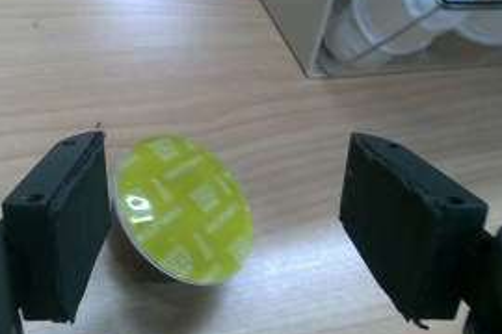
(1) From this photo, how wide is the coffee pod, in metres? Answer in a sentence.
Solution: That'd be about 0.052 metres.
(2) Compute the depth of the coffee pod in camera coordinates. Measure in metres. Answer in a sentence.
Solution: The coffee pod sits about 0.130 metres away.
